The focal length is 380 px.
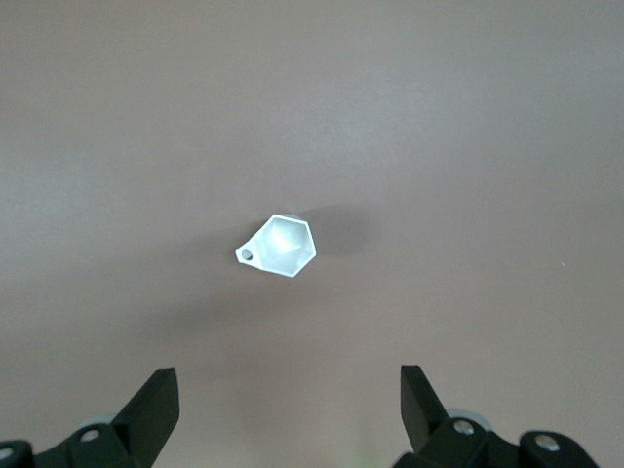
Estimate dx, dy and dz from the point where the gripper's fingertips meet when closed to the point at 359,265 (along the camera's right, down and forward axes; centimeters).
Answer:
(8.2, -1.2, 43.9)

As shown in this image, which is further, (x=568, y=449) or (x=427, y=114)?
(x=427, y=114)

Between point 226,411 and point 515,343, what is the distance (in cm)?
50.2

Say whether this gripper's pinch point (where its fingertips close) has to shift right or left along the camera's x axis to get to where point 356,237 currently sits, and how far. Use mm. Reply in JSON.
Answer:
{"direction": "right", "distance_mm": 77}

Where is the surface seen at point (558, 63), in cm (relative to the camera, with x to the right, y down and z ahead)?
(35.8, -25.3, 54.9)

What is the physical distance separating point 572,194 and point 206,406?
27.22 inches

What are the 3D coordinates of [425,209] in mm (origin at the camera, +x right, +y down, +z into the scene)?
(173, -41, 587)

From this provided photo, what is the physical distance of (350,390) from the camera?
640mm

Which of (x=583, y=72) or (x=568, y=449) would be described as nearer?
(x=568, y=449)

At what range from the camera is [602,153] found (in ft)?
1.872

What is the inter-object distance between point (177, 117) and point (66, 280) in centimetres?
32.2

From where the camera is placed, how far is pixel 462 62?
550 millimetres

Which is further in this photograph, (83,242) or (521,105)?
(83,242)

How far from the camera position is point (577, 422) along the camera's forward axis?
0.648 metres

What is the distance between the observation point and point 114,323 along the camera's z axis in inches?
24.45

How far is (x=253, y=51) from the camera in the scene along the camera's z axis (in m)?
0.549

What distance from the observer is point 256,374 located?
0.636m

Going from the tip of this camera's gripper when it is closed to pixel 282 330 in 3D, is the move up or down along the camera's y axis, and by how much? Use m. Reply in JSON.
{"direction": "down", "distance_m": 0.096}

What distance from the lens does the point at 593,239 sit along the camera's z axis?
594 mm

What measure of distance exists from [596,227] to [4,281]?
0.955 metres

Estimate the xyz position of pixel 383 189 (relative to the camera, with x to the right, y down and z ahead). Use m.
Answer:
(0.107, -0.071, 0.583)

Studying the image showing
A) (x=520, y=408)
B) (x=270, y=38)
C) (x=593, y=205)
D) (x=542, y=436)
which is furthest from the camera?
(x=520, y=408)

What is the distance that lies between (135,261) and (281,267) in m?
0.238

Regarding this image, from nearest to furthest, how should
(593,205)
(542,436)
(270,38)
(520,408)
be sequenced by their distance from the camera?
(542,436) < (270,38) < (593,205) < (520,408)

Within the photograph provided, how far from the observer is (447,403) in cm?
64.3

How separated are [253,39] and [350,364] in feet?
1.739

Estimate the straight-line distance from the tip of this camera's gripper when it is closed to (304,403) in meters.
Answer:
0.531
